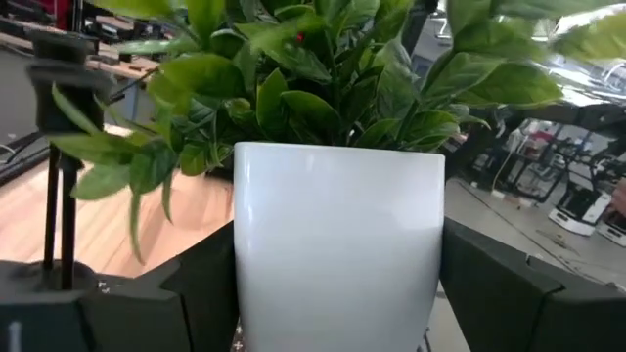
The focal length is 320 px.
Operator: I want to point straight at the green leafy plant located at (x=346, y=101). In my camera view, up or down?
Robot: up
Operator: I'm trying to aim at the white pot located at (x=339, y=205) — tell me the sideways and up/down shift. Answer in cm.
Robot: 0.4 left, 2.2 up
